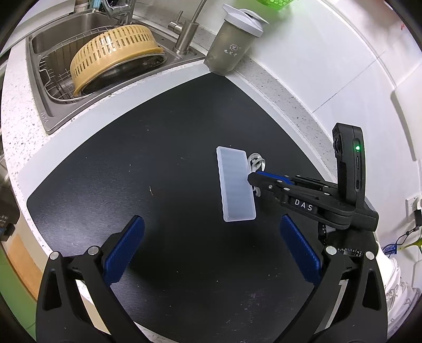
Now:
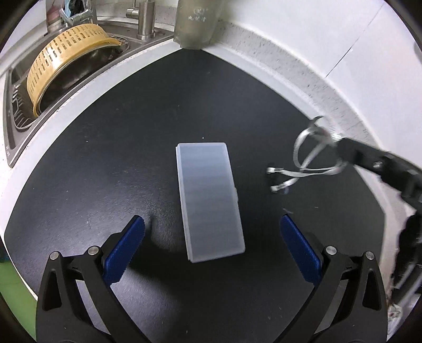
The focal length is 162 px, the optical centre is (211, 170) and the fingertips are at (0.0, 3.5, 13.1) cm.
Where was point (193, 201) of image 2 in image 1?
[229, 191]
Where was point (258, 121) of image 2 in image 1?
[262, 141]
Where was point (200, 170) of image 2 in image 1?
[232, 167]
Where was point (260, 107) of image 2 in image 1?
[263, 131]
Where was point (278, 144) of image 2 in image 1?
[273, 161]
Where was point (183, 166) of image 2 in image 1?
[223, 162]
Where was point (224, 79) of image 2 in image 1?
[239, 104]
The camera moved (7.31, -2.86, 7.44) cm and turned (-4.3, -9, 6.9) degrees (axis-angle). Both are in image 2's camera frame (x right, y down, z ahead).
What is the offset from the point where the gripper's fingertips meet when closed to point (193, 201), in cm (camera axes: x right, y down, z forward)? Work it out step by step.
Match in image 1: (229, 191)
Lens distortion: small
Corrected for the turn = (229, 191) rotated by (4.3, 9, -6.9) degrees = (257, 175)
Parallax in x = 257 − 193 = 64 px
Pixels from centre = 257 − 211 = 46 px
Depth = (focal length × move right − pixels from centre × move ahead) / parallax = (162 × 7.31 − 46 × 7.44) / 64 = (1184.22 − 342.24) / 64 = 841.98 / 64 = 13.2 cm
Right of the camera = (x − centre x) × depth / focal length = (193 − 211) × 13.2 / 162 = -1.5 cm
Down from the camera = (y − centre y) × depth / focal length = (201 − 170) × 13.2 / 162 = 2.5 cm
From the fingertips = (right, down, depth) − fingertips = (-1.5, 2.5, 13.2) − (0.0, 3.5, 13.1) = (-1.5, -1.0, 0.1) cm
Between the fingers? yes
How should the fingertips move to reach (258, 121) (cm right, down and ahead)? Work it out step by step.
Match in image 1: (262, 141)
Lens distortion: small
Corrected for the turn = (262, 141) rotated by (4.3, 9, -6.9) degrees = (288, 118)
Parallax in x = 288 − 258 = 30 px
Pixels from centre = 288 − 211 = 77 px
Depth = (focal length × move right − pixels from centre × move ahead) / parallax = (162 × 7.31 − 77 × 7.44) / 30 = (1184.22 − 572.88) / 30 = 611.34 / 30 = 20.4 cm
Right of the camera ≈ 6.3 cm
Down from the camera ≈ -6.6 cm
From the fingertips = (right, down, depth) − fingertips = (6.3, -6.6, 20.4) − (0.0, 3.5, 13.1) = (6.3, -10.1, 7.3) cm
Between the fingers? no
